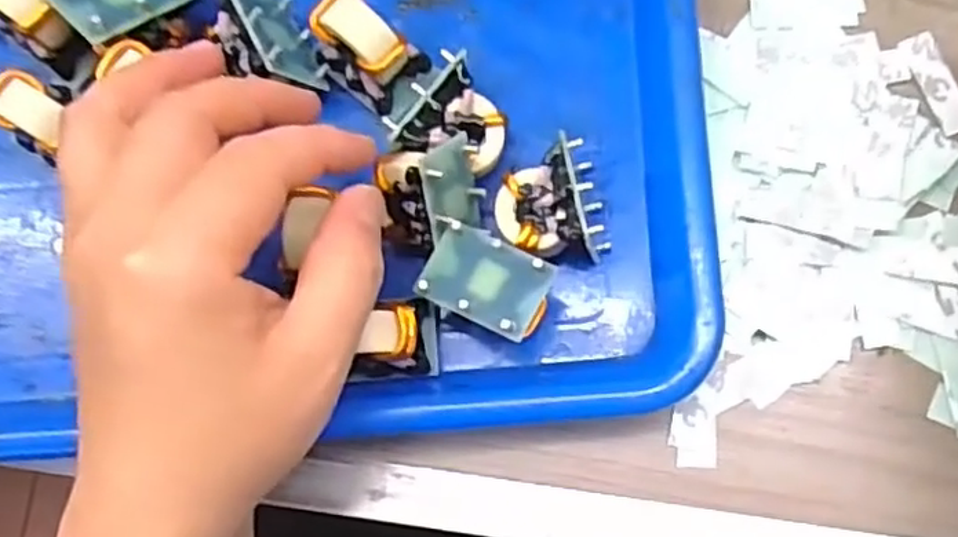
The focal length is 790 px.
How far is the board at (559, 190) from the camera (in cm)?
26.2
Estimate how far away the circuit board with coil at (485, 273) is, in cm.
25.6
